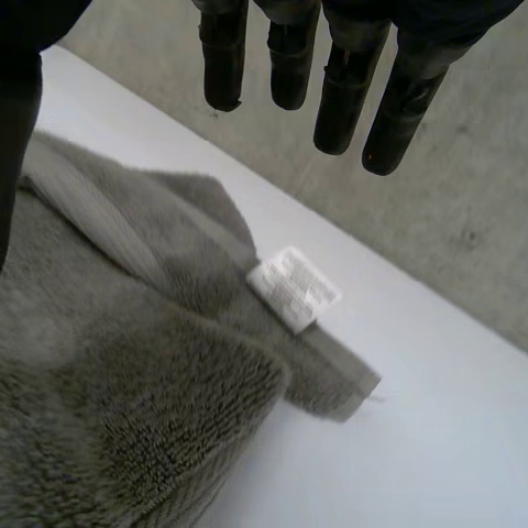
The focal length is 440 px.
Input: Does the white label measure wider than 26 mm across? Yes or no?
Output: Yes
